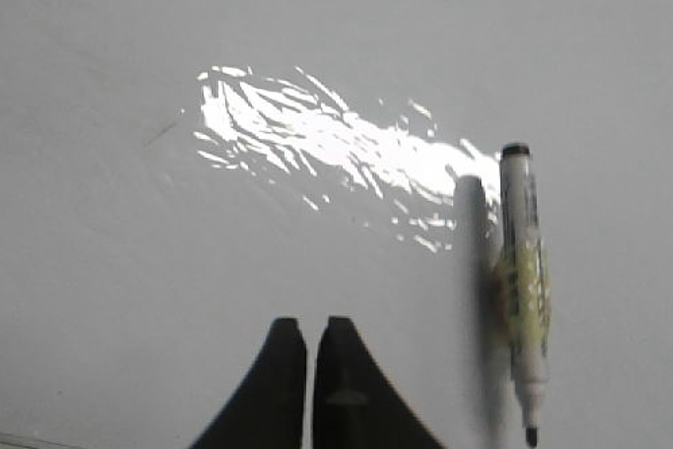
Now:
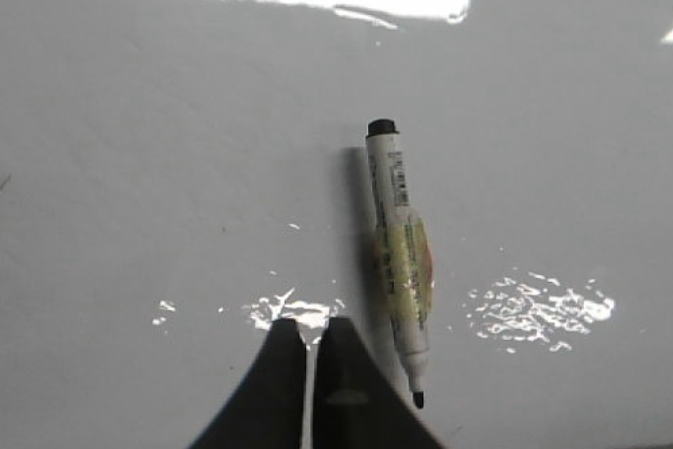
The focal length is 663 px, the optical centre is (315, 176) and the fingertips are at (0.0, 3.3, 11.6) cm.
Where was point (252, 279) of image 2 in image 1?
[376, 280]
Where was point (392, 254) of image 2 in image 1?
[520, 272]
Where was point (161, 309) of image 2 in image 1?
[287, 284]
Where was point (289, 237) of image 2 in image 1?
[413, 248]
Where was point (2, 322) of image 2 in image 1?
[141, 252]
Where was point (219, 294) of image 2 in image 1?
[341, 284]
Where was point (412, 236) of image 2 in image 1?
[540, 258]
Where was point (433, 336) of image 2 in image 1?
[553, 372]
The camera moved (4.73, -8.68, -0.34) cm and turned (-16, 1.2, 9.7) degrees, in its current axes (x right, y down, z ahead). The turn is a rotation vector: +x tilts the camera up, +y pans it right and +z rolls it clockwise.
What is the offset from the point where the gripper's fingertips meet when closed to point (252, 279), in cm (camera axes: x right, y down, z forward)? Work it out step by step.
Match in image 1: (376, 280)
Lens distortion: small
Without the rotation = (376, 280) rotated by (16, -1.2, -9.7) degrees = (363, 84)
Parallax in y = 84 − 279 = -195 px
Pixels from centre = 84 − 176 = -92 px
Depth = (focal length × move down − pixels from centre × move ahead) / parallax = (663 × (-8.68) − (-92) × (-0.34)) / (-195) = (-5754.84 − 31.28) / (-195) = -5786.12 / (-195) = 29.7 cm
Right of the camera = (x − centre x) × depth / focal length = (252 − 315) × 29.7 / 663 = -2.8 cm
Down from the camera = (y − centre y) × depth / focal length = (279 − 176) × 29.7 / 663 = 4.6 cm
From the fingertips = (right, down, depth) − fingertips = (-2.8, 4.6, 29.7) − (0.0, 3.3, 11.6) = (-2.8, 1.3, 18.1) cm
Between the fingers? no
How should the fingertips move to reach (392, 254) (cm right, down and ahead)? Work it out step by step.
Match in image 1: (520, 272)
Lens distortion: small
Without the rotation = (520, 272) rotated by (16, -1.2, -9.7) degrees = (504, 52)
Parallax in y = 52 − 254 = -202 px
Pixels from centre = 52 − 176 = -124 px
Depth = (focal length × move down − pixels from centre × move ahead) / parallax = (663 × (-8.68) − (-124) × (-0.34)) / (-202) = (-5754.84 − 42.16) / (-202) = -5797 / (-202) = 28.7 cm
Right of the camera = (x − centre x) × depth / focal length = (392 − 315) × 28.7 / 663 = 3.3 cm
Down from the camera = (y − centre y) × depth / focal length = (254 − 176) × 28.7 / 663 = 3.4 cm
From the fingertips = (right, down, depth) − fingertips = (3.3, 3.4, 28.7) − (0.0, 3.3, 11.6) = (3.3, 0.1, 17.1) cm
Between the fingers? no
